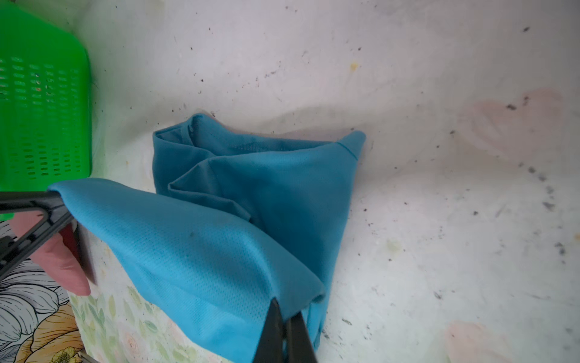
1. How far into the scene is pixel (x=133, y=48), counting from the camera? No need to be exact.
Around 23 cm.
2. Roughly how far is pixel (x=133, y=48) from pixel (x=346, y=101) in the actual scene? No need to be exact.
About 25 cm.
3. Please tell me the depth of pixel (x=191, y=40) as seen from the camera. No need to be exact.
It's roughly 19 cm from the lens.
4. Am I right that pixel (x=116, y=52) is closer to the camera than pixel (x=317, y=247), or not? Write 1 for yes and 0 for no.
0
